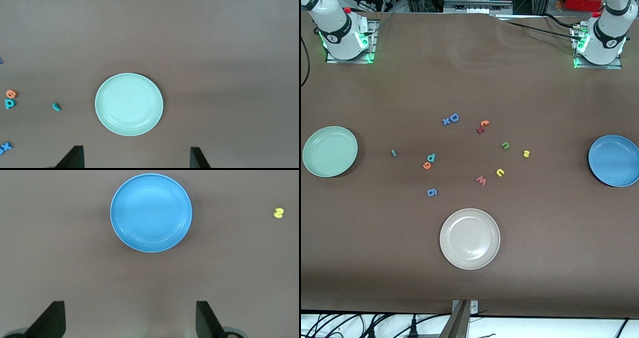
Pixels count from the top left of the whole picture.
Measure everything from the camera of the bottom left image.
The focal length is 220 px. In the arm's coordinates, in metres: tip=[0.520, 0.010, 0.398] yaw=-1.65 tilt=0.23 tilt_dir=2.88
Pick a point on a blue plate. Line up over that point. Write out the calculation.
Blue plate: pixel (152, 212)
Where the gripper would land: (148, 196)
Offset right in the image ≈ 0.010 m
Offset up in the image ≈ -0.041 m
Image right, in the arm's axes = (cos(yaw), sin(yaw)) = (cos(-1.65), sin(-1.65)) = (-0.079, -0.997)
Image up, in the arm's axes = (-sin(yaw), cos(yaw)) = (0.997, -0.079)
Move = offset right * image right + offset up * image up = 0.010 * (-0.079, -0.997) + (-0.041) * (0.997, -0.079) = (-0.042, -0.007) m
New position = tip + move = (0.520, 0.010) + (-0.042, -0.007) = (0.478, 0.003) m
Length of the move = sqrt((-0.042)^2 + (-0.007)^2) = 0.043 m
Lined up before the move (within 0.02 m)? 0.043 >= 0.02, so no
